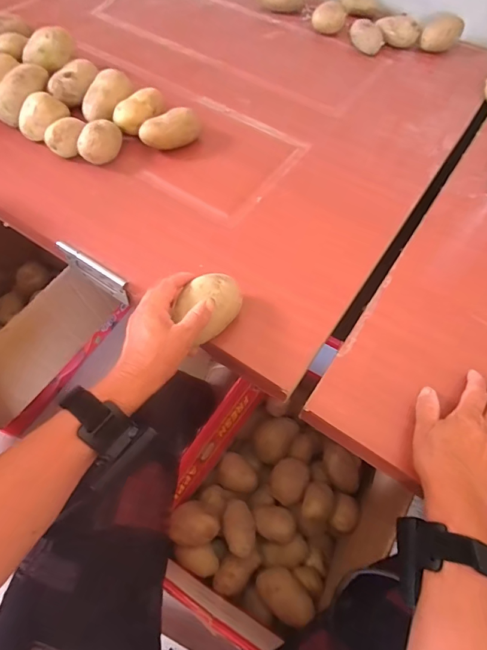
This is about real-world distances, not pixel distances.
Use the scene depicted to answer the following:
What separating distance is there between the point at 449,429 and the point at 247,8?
845 mm

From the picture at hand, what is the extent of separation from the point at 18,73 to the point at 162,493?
22.76 inches

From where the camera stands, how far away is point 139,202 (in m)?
0.529

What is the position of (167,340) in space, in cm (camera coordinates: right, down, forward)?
(-6.7, 1.4, 36.4)

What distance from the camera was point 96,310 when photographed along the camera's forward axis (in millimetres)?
720

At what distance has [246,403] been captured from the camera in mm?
639

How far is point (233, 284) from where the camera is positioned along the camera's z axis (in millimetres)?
429

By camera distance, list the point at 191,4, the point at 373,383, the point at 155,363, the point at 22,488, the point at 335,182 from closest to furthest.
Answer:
the point at 22,488 < the point at 155,363 < the point at 373,383 < the point at 335,182 < the point at 191,4

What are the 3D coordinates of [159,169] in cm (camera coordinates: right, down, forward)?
(-11.5, -21.3, 55.9)

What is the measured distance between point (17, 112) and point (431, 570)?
712 millimetres

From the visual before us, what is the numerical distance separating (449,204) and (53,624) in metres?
0.646

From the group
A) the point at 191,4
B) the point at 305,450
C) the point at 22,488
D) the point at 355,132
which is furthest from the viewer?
the point at 191,4

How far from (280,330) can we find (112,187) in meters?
0.299

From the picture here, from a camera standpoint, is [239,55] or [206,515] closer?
[206,515]

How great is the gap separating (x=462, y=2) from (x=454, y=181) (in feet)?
1.613

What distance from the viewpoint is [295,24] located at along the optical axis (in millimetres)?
766

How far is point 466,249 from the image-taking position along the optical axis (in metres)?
0.538

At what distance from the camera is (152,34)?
2.392 feet

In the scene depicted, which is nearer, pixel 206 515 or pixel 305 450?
pixel 206 515

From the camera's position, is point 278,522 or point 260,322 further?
point 278,522

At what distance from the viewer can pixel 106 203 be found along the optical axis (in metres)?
0.527

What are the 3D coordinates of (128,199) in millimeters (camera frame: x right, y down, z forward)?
(-149, -164, 533)

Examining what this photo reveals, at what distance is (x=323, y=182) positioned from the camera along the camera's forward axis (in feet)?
1.808
